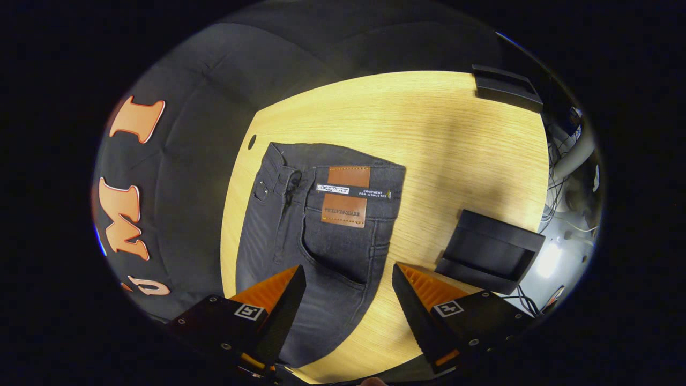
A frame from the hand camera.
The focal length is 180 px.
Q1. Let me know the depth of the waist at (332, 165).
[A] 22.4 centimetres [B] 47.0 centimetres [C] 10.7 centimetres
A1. A

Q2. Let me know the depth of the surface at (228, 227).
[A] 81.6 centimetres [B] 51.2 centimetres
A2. B

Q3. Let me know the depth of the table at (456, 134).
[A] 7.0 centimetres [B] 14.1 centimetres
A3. B

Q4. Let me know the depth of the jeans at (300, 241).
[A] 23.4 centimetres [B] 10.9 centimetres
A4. A

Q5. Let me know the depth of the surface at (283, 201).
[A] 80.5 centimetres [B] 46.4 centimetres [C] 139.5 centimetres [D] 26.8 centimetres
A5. D

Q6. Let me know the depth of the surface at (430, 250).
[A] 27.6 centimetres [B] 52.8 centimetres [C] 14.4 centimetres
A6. C

